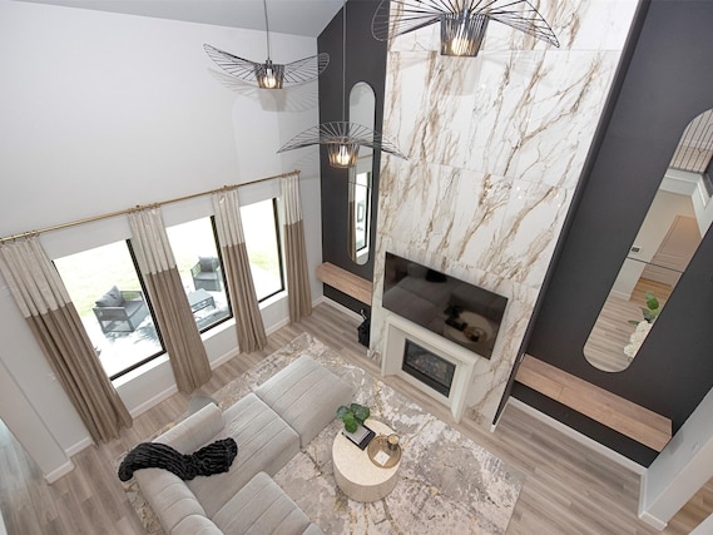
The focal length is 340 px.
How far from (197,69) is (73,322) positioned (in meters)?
2.97

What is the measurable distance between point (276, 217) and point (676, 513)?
593 centimetres

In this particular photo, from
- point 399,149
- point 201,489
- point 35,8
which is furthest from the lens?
point 399,149

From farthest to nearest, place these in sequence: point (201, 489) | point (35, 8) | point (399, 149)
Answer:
point (399, 149) > point (201, 489) > point (35, 8)

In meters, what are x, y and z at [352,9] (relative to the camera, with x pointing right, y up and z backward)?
(-0.05, 3.22, -4.29)

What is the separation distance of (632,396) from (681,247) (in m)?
1.80

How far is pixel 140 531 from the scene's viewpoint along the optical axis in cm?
339

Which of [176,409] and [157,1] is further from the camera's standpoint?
[176,409]

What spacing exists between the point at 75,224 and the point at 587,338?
5578mm

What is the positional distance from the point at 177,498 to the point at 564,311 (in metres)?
4.35

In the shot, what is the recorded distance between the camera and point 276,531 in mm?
2964

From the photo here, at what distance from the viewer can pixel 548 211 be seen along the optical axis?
10.6ft

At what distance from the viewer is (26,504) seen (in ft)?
11.6

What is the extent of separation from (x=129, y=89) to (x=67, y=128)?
26.3 inches

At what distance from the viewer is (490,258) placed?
375 cm

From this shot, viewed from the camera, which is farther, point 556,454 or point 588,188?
point 556,454

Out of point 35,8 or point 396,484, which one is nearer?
point 35,8

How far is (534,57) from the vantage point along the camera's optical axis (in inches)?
115

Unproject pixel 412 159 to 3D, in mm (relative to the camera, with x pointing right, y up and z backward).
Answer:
(640, 1230, -3935)

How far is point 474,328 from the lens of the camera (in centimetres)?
402

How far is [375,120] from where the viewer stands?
15.4 ft

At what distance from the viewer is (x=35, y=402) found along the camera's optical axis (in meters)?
3.54

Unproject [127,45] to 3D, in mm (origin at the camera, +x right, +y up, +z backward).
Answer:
(-2127, 2055, -3158)
